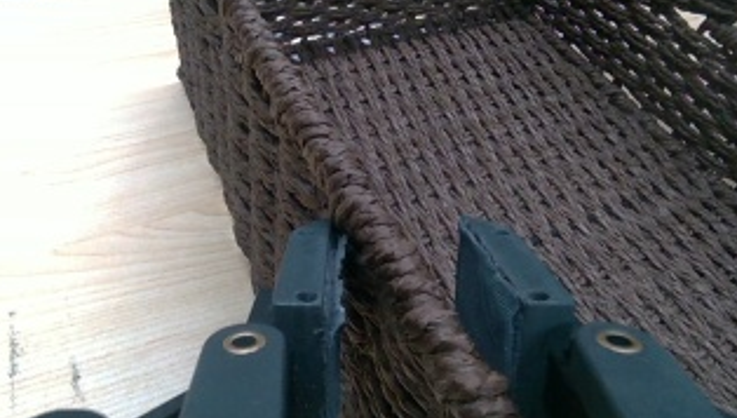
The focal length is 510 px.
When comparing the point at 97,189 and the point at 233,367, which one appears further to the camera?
the point at 97,189

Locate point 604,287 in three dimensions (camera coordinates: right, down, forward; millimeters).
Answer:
(99, 33, 216)

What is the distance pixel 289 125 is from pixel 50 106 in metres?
0.233

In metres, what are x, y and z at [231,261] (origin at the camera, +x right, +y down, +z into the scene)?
(-0.061, 0.024, 0.222)

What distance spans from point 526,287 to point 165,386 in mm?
153

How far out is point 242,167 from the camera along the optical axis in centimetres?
18.1

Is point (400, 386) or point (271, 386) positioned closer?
point (271, 386)

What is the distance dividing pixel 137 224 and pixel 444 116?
0.166m

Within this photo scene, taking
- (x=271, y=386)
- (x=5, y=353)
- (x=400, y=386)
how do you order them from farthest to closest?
(x=5, y=353) → (x=400, y=386) → (x=271, y=386)

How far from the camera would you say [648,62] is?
29.0cm

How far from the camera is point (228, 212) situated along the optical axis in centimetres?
24.0

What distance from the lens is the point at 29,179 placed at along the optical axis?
239 mm

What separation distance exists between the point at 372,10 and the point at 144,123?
0.475ft

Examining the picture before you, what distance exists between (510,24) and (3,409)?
33.9 centimetres

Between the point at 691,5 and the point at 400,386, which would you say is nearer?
the point at 400,386

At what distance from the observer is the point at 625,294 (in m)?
0.215

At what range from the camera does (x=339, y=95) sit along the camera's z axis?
283mm

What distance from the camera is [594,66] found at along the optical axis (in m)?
0.318

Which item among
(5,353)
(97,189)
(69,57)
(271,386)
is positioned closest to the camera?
(271,386)

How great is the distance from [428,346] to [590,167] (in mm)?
218

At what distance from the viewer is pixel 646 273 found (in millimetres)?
223

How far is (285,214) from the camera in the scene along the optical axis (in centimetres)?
14.2

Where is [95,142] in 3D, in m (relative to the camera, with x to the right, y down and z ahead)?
(-0.144, -0.035, 0.262)
